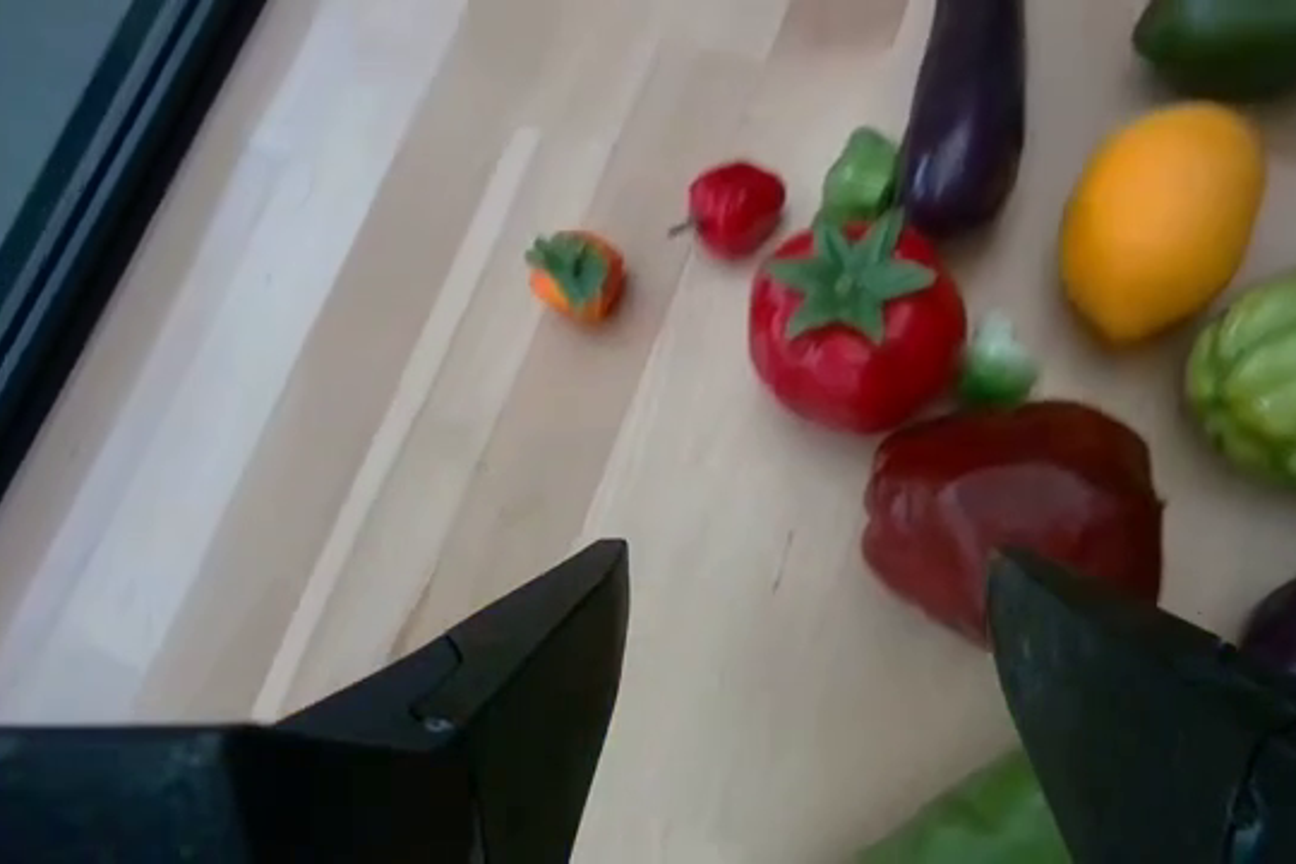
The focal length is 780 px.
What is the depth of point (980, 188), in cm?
25.8
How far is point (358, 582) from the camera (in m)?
0.30
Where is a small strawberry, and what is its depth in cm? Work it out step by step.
Position in the image: (735, 205)
Opposite edges: (701, 240), (771, 170)
Size in the image = √((771 − 701)² + (240 − 170)²) = 99 px
Physical size ≈ 3.7 cm
Distance = focal length × physical size ÷ size in the image = 780 × 3.7 ÷ 99 = 29.2 cm
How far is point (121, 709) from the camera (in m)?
0.30
